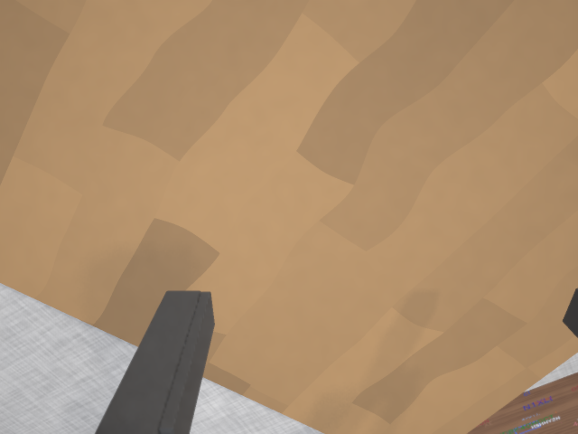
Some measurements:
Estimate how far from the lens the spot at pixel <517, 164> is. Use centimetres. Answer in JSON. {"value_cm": 14.5}
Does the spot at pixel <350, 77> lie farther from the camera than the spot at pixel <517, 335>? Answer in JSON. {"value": false}
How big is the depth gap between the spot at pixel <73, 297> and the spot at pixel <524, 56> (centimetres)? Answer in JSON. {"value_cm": 3.8}
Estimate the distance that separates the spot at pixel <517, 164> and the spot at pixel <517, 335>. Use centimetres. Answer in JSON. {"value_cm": 8.8}
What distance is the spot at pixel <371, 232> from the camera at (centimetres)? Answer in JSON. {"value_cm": 15.6}
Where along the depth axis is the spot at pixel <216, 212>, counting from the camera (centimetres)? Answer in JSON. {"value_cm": 15.0}
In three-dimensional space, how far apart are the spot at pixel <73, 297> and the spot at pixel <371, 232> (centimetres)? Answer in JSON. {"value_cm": 13.1}
